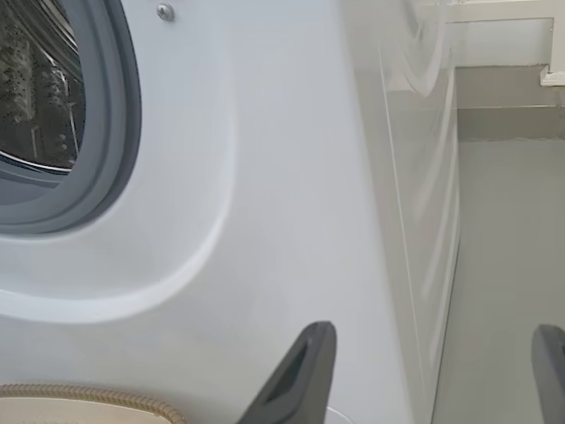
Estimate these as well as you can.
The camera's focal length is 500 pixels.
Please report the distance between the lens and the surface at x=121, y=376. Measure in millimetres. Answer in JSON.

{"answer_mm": 506}

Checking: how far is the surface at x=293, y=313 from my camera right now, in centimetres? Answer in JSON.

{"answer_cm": 37.6}

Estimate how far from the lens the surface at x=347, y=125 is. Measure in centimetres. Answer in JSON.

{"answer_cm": 27.3}

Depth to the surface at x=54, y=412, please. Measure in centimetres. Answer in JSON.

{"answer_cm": 53.7}

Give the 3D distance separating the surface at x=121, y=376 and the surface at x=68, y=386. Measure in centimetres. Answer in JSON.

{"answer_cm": 6.9}

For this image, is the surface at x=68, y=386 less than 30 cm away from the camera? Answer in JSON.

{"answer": false}

